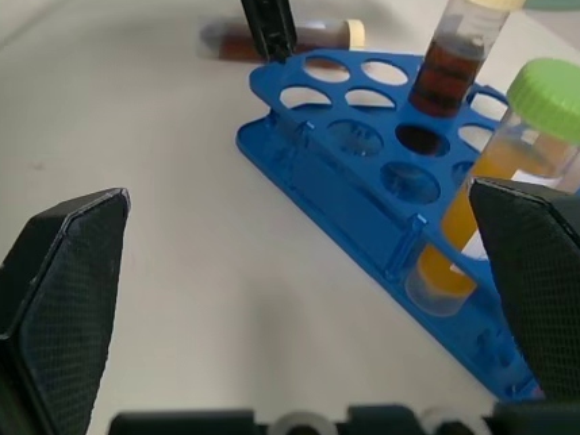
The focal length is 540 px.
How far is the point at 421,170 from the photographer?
0.246 metres

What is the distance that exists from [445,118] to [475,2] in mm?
60

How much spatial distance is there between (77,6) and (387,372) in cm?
30.8

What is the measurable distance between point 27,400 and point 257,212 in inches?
7.95

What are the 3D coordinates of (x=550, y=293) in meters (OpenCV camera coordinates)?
(0.038, 0.011, 0.080)

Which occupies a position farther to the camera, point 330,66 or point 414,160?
point 330,66

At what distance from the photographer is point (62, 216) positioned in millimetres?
76

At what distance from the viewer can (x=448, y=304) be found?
23.1cm

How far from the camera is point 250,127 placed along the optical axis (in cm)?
29.6

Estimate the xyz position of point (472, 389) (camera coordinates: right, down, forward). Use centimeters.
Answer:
(7.4, 7.0, 22.4)

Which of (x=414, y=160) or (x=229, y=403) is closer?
(x=229, y=403)

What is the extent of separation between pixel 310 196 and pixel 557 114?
122mm

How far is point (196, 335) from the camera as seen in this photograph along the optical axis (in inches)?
8.20

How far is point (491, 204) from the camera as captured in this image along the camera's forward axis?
3.90 inches

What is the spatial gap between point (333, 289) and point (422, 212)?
53mm

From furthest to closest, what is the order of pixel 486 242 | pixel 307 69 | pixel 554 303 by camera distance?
pixel 307 69 → pixel 486 242 → pixel 554 303

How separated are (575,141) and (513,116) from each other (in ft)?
0.070

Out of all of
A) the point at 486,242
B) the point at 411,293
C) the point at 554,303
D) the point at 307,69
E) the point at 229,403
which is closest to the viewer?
the point at 554,303

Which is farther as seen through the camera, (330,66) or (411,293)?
(330,66)

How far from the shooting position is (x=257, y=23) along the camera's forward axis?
304 millimetres

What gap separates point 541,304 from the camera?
0.083 metres

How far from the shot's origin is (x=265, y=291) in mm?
232

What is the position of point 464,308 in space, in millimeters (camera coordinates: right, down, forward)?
(75, 39, 236)
